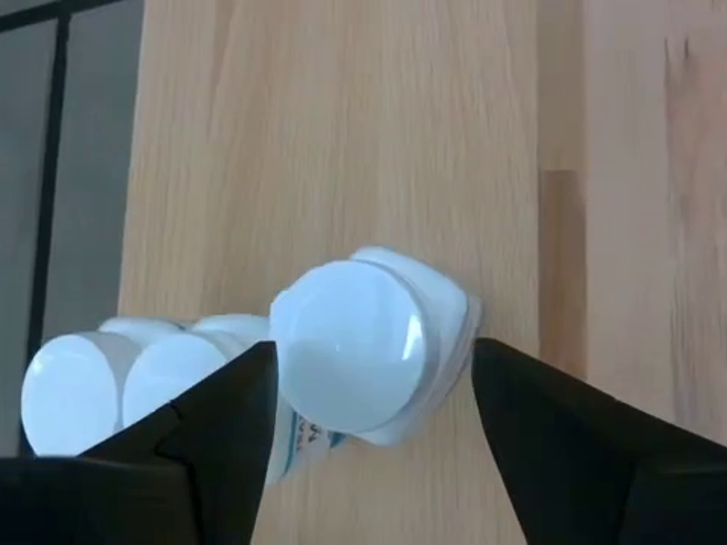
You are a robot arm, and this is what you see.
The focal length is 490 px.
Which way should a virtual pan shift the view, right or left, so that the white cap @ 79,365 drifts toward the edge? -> right
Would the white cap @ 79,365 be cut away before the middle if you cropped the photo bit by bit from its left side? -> yes
